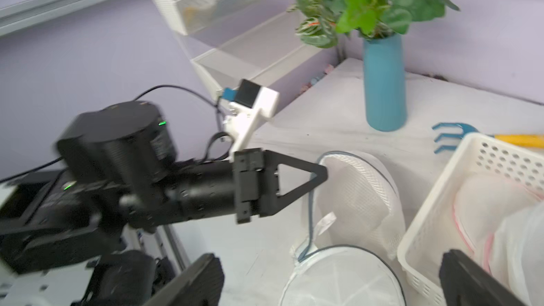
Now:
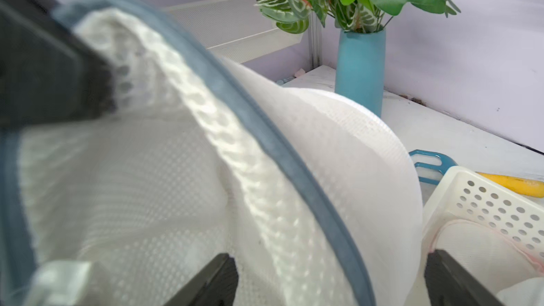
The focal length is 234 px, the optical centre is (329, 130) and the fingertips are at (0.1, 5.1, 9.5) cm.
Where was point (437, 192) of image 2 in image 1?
[455, 157]
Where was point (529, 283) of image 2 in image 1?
[525, 210]
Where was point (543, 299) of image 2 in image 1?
[532, 219]
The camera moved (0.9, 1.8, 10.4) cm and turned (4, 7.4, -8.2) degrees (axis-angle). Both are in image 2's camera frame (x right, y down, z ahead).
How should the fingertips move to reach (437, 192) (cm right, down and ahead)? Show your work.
Same point in image 1: (455, 157)
Lens distortion: small
Corrected for the turn = (455, 157) rotated by (-4, -7.4, 8.2) degrees = (414, 187)
Disparity in x = 414 - 437 = -23 px
Pixels from centre = 414 - 329 = 85 px
Depth = (focal length * move right - pixels from centre * move ahead) / disparity = (234 * 0.9 - 85 * 10.4) / (-23) = (210.6 - 884) / (-23) = -673.4 / (-23) = 29.3 cm
Right of the camera ~ 13.6 cm
Down from the camera ~ 7.3 cm
From the fingertips = (right, down, depth) - fingertips = (13.6, 7.3, 29.3) - (0.1, 5.1, 9.5) = (13.5, 2.2, 19.8) cm
Is that point where the fingertips would close? no
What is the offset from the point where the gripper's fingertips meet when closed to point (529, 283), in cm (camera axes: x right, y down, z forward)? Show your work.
Same point in image 1: (525, 210)
Lens distortion: small
Corrected for the turn = (525, 210) rotated by (-4, -7.4, 8.2) degrees = (470, 244)
Disparity in x = 470 - 529 = -59 px
Pixels from centre = 470 - 329 = 141 px
Depth = (focal length * move right - pixels from centre * move ahead) / disparity = (234 * 0.9 - 141 * 10.4) / (-59) = (210.6 - 1466.4) / (-59) = -1255.8 / (-59) = 21.3 cm
Right of the camera ~ 18.3 cm
Down from the camera ~ 13.0 cm
From the fingertips = (right, down, depth) - fingertips = (18.3, 13.0, 21.3) - (0.1, 5.1, 9.5) = (18.2, 7.9, 11.8) cm
Is that point where the fingertips would close? no
